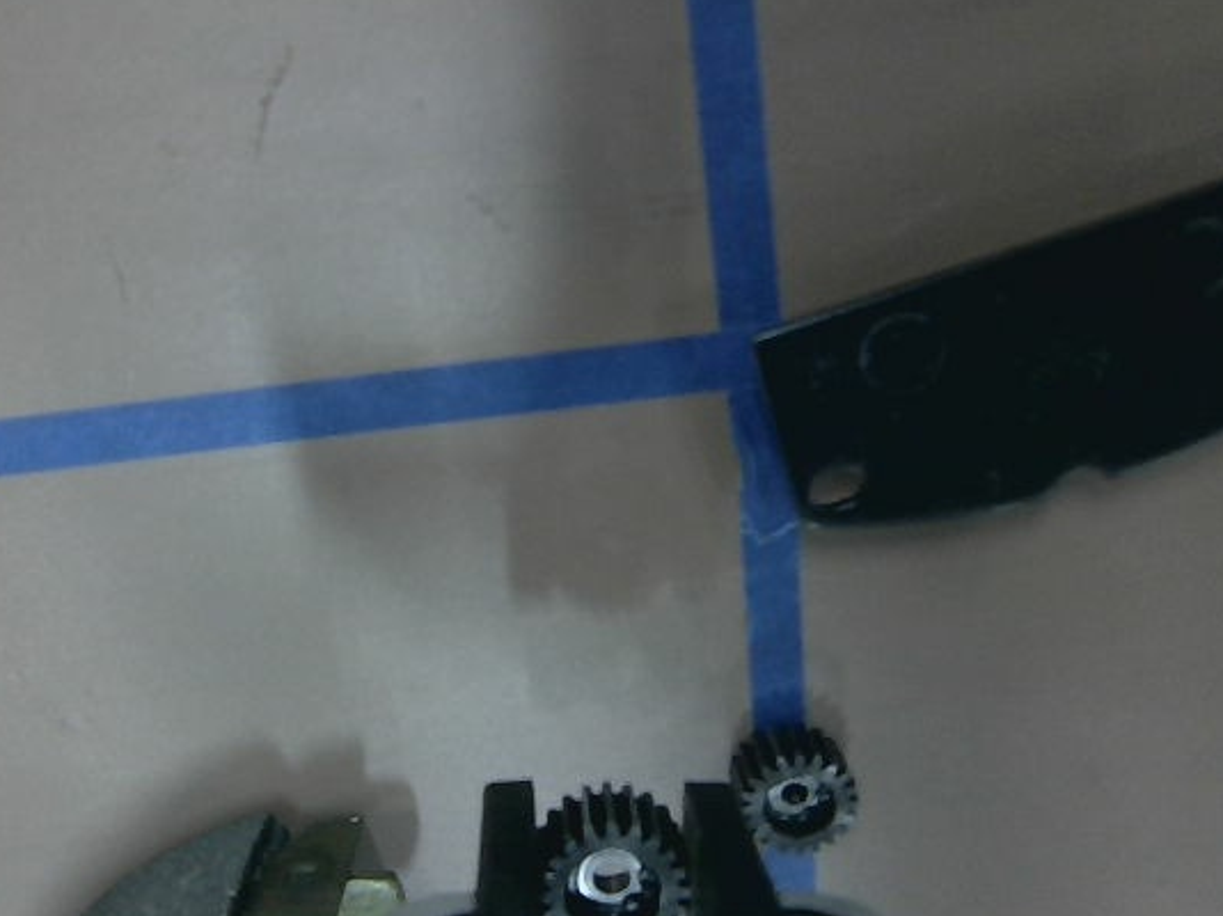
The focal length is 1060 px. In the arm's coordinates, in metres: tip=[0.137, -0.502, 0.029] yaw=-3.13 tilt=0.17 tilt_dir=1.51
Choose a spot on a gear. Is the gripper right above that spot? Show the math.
Gear: pixel (614, 873)
Where the gripper would land: (596, 716)
Offset right in the image ~ 0.000 m
Offset up in the image ~ 0.010 m, after correcting for the viewing angle (in raw pixels, the point is below the landing spot)
Image right, in the arm's axes = (cos(yaw), sin(yaw)) = (cos(-3.13), sin(-3.13)) = (-1.000, -0.012)
Image up, in the arm's axes = (-sin(yaw), cos(yaw)) = (0.012, -1.000)
Move = offset right * image right + offset up * image up = 0.000 * (-1.000, -0.012) + 0.010 * (0.012, -1.000) = (0.000, -0.010) m
Target = tip + move = (0.137, -0.502) + (0.000, -0.010) = (0.137, -0.512) m
Length of the move = sqrt(0.000**2 + (-0.010)**2) = 0.010 m
Lined up (within 0.02 m)? 0.010 < 0.02, so yes
